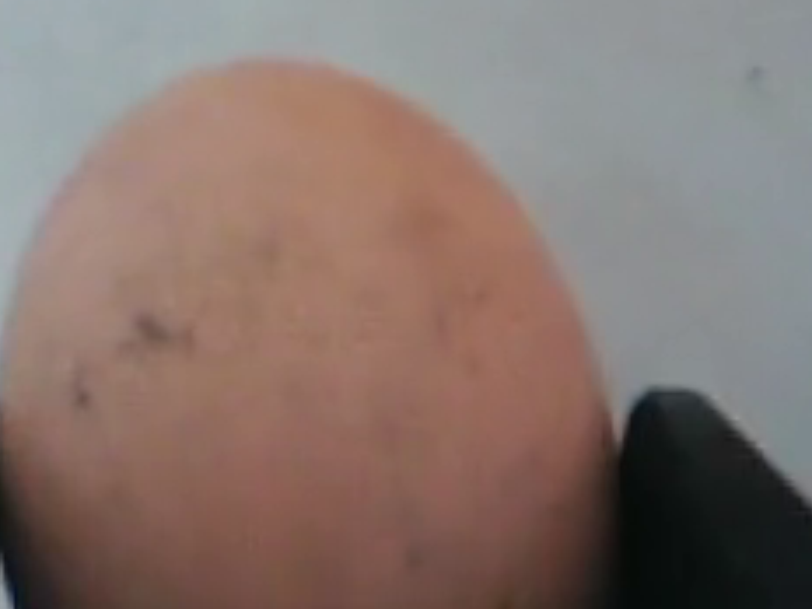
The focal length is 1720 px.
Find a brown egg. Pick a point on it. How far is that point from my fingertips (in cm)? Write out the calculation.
Where the fingertips would meet: pixel (304, 516), depth ≈ 12.0 cm
Brown egg: pixel (306, 432), depth ≈ 10.1 cm
Forward = object depth - fingertip depth = 10.1 - 12.0 = -1.9 cm
Right of the fingertips ≈ 0.0 cm
Down from the fingertips ≈ -1.0 cm
Distance = sqrt(forward^2 + right^2 + down^2) = sqrt((-1.9)^2 + 0.0^2 + (-1.0)^2) = 2.1 cm
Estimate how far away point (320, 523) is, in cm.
9.9
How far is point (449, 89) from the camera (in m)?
0.164
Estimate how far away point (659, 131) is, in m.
0.152
